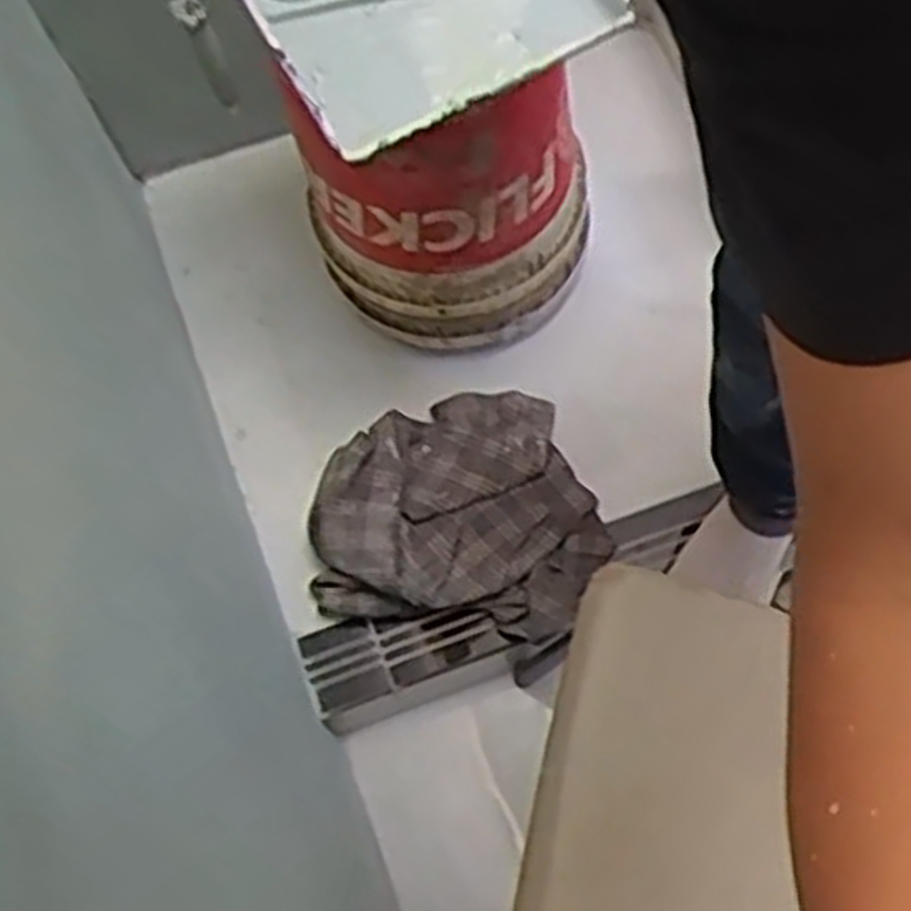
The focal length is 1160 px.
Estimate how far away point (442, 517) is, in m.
1.26
